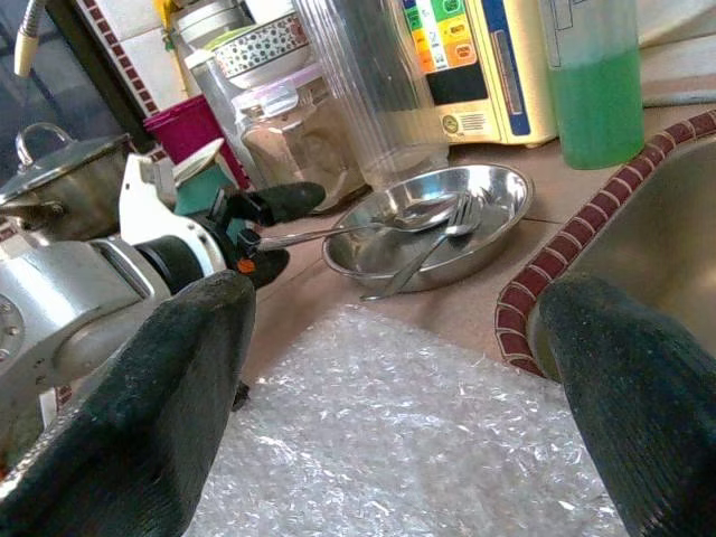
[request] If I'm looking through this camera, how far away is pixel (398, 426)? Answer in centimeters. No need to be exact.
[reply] 19 cm
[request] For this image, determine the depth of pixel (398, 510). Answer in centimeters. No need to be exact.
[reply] 16 cm
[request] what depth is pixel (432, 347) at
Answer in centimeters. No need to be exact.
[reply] 23 cm
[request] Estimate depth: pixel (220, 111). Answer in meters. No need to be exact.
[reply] 0.55 m
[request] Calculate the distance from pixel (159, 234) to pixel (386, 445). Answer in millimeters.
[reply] 178 mm
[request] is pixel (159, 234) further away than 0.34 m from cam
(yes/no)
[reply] No
